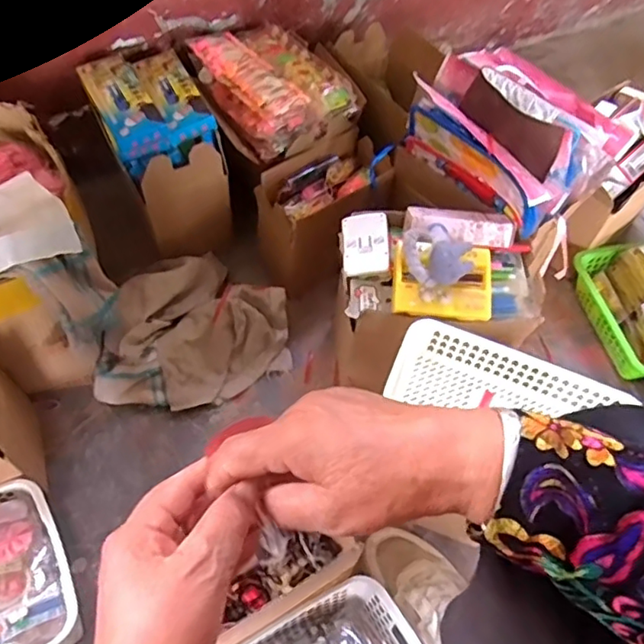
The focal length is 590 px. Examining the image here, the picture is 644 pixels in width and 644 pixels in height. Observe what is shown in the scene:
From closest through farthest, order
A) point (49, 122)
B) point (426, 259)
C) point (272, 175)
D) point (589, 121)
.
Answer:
point (426, 259) → point (589, 121) → point (272, 175) → point (49, 122)

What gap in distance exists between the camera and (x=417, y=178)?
89.9cm

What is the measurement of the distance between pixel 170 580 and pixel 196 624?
2.1 cm

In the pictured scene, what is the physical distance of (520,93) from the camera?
0.752 meters

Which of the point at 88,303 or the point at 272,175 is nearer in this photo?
the point at 88,303

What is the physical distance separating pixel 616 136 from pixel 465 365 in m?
0.387

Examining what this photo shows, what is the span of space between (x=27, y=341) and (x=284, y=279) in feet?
1.212

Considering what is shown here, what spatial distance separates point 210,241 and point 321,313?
0.222 m

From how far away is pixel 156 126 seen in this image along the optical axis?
798 mm

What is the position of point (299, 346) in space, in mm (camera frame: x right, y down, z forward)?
(-36, 40, 941)

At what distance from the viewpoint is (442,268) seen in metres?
0.661

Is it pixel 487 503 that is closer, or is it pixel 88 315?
pixel 487 503

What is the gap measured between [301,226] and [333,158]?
167 millimetres

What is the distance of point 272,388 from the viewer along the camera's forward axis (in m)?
0.883

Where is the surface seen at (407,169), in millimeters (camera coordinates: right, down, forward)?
(131, -234, 897)

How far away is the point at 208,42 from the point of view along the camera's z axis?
36.24 inches

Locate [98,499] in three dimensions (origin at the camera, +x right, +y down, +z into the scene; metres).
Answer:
(-0.293, 0.232, 0.769)

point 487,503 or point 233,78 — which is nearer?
point 487,503

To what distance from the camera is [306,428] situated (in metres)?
0.272

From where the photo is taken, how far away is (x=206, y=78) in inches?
36.16

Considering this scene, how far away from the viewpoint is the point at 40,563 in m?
0.633

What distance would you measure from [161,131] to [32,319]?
0.999ft

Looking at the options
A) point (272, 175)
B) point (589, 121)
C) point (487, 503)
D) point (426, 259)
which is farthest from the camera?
point (272, 175)
